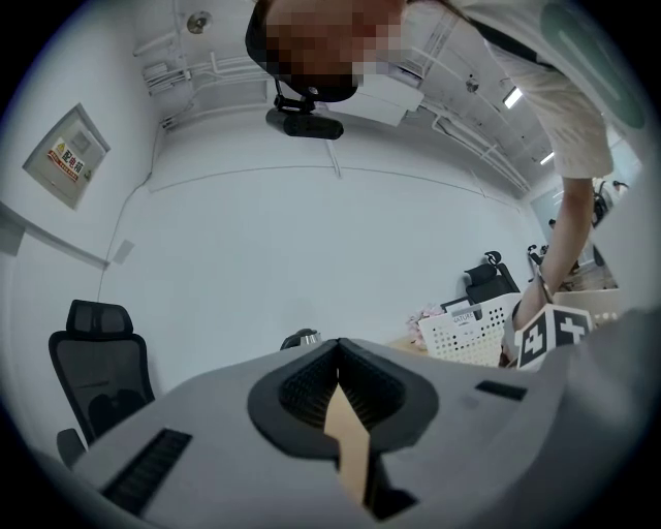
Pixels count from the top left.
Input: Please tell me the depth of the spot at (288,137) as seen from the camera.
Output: 125 cm
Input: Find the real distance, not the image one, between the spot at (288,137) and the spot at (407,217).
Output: 135 cm
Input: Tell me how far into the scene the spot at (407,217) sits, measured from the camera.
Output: 122 cm
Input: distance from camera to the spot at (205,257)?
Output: 80 cm
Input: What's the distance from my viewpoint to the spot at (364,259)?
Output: 101 cm
